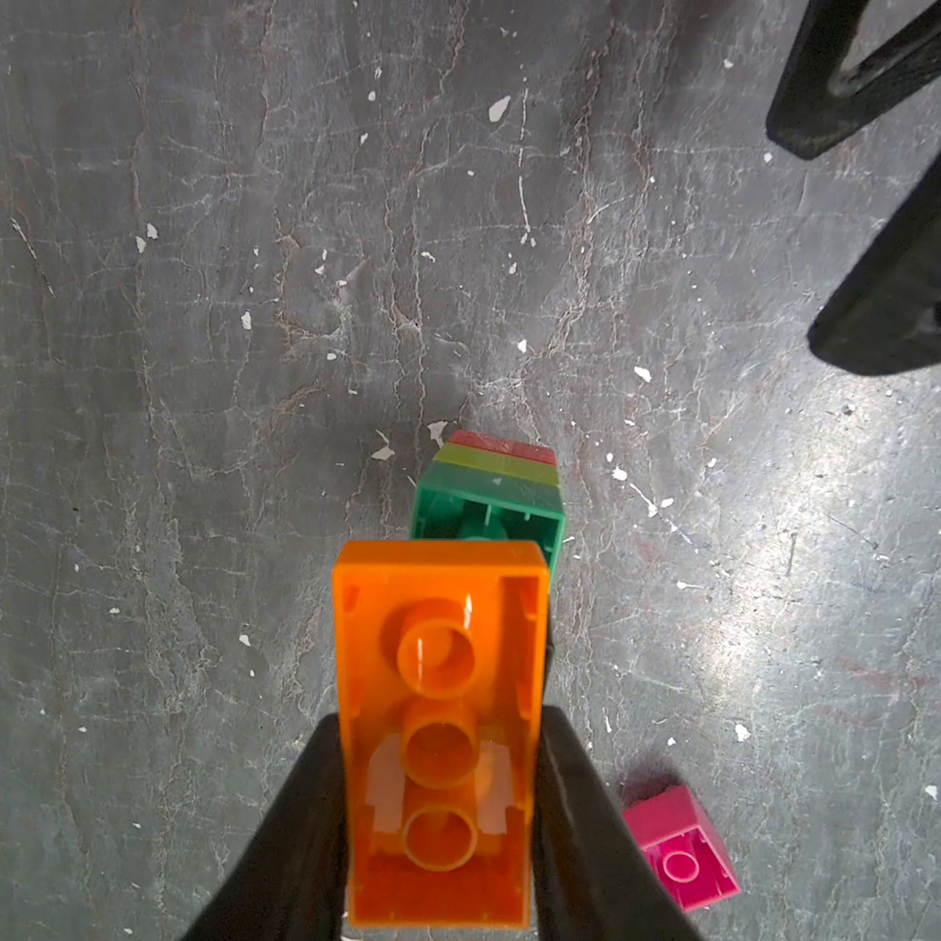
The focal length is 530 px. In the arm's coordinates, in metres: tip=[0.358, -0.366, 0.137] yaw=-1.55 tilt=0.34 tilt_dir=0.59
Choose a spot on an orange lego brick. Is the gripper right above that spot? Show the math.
Orange lego brick: pixel (439, 605)
Spot straight below the gripper: (441, 748)
Error right in the image ≈ 0.002 m
Error up in the image ≈ 0.031 m
Image right, in the arm's axes = (cos(yaw), sin(yaw)) = (cos(-1.55), sin(-1.55)) = (0.021, -1.000)
Image up, in the arm's axes = (-sin(yaw), cos(yaw)) = (1.000, 0.021)
Move = error right · image right + error up · image up = 0.002 · (0.021, -1.000) + 0.031 · (1.000, 0.021) = (0.031, -0.001) m
Target = tip + move = (0.358, -0.366) + (0.031, -0.001) = (0.389, -0.367) m
Length of the move = √(0.031² + (-0.001)²) = 0.031 m
Lined up (within 0.02 m)? 0.031 ≥ 0.02, so no
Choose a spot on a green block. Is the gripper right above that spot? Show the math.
Green block: pixel (470, 504)
Spot straight below the gripper: (441, 748)
Error right in the image ≈ 0.002 m
Error up in the image ≈ 0.035 m
Image right, in the arm's axes = (cos(yaw), sin(yaw)) = (cos(-1.55), sin(-1.55)) = (0.021, -1.000)
Image up, in the arm's axes = (-sin(yaw), cos(yaw)) = (1.000, 0.021)
Move = error right · image right + error up · image up = 0.002 · (0.021, -1.000) + 0.035 · (1.000, 0.021) = (0.035, -0.001) m
Target = tip + move = (0.358, -0.366) + (0.035, -0.001) = (0.393, -0.367) m
Length of the move = √(0.035² + (-0.001)²) = 0.035 m
Lined up (within 0.02 m)? 0.035 ≥ 0.02, so no
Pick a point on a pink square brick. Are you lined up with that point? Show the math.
Pink square brick: pixel (670, 825)
Spot straight below the gripper: (441, 748)
Error right in the image ≈ 0.070 m
Error up in the image ≈ -0.107 m
Image right, in the arm's axes = (cos(yaw), sin(yaw)) = (cos(-1.55), sin(-1.55)) = (0.021, -1.000)
Image up, in the arm's axes = (-sin(yaw), cos(yaw)) = (1.000, 0.021)
Move = error right · image right + error up · image up = 0.070 · (0.021, -1.000) + (-0.107) · (1.000, 0.021) = (-0.106, -0.072) m
Target = tip + move = (0.358, -0.366) + (-0.106, -0.072) = (0.252, -0.438) m
Length of the move = √((-0.106)² + (-0.072)²) = 0.128 m
Lined up (within 0.02 m)? 0.128 ≥ 0.02, so no
